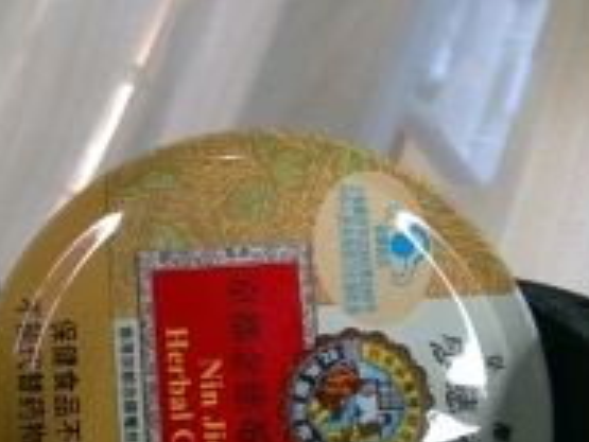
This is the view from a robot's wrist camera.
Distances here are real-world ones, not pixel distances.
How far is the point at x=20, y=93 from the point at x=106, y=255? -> 21 cm
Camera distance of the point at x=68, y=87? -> 27 cm
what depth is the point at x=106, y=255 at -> 8 cm
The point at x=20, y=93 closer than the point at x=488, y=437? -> no
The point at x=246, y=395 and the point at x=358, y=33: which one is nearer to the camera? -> the point at x=246, y=395
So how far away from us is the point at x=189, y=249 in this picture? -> 8 cm
